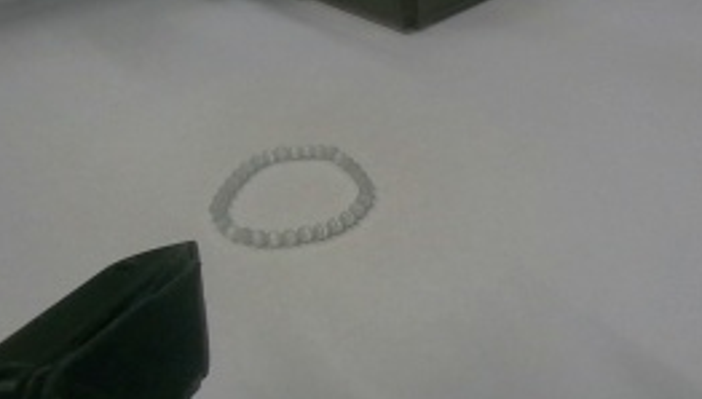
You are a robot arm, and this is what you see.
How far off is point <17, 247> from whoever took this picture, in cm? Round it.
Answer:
24
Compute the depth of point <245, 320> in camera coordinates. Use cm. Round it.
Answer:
19
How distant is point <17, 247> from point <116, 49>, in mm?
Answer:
180
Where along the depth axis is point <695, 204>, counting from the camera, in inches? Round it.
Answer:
8
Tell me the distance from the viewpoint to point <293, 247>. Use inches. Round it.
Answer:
9
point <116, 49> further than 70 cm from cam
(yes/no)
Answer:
No.
